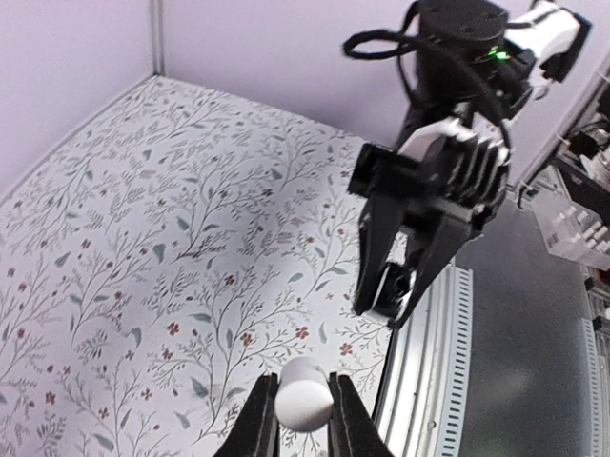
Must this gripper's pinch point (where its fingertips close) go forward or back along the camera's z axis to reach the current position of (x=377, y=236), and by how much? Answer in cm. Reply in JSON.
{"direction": "forward", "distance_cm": 9.8}

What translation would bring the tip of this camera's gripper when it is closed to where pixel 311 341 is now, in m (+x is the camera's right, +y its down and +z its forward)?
(0.011, 0.102, 0.314)

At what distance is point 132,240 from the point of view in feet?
1.460

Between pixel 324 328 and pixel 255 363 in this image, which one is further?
pixel 324 328

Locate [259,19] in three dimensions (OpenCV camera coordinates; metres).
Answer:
(-0.095, -0.459, 0.626)

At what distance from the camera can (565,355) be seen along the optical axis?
1.463 ft

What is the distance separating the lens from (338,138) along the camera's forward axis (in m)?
0.695

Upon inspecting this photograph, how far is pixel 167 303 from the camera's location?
1.310 feet

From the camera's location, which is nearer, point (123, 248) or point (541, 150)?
point (123, 248)

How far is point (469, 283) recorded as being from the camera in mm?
514

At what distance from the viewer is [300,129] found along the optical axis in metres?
0.690

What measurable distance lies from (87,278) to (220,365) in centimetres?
23.0

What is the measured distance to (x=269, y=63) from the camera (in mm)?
703

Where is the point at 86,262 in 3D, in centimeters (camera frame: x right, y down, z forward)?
(-31.9, 5.6, 40.5)

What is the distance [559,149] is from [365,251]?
2.341ft

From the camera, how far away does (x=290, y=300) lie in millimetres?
439

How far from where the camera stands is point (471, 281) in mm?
516

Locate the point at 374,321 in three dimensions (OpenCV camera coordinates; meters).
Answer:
(0.102, 0.139, 0.442)

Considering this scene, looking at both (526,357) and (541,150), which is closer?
(526,357)

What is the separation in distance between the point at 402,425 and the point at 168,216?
456 millimetres

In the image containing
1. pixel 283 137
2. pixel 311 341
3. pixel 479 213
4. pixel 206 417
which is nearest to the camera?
pixel 479 213

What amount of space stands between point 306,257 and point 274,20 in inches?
20.53

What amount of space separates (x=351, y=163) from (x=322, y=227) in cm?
18.6

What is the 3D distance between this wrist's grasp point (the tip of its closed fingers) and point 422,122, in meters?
0.197

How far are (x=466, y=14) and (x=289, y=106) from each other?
0.649m

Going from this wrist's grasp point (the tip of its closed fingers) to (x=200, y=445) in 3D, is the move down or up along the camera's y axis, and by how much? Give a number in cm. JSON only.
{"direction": "down", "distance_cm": 20.0}

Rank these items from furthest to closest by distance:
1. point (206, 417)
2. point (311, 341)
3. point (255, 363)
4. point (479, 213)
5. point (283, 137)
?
1. point (283, 137)
2. point (311, 341)
3. point (255, 363)
4. point (206, 417)
5. point (479, 213)
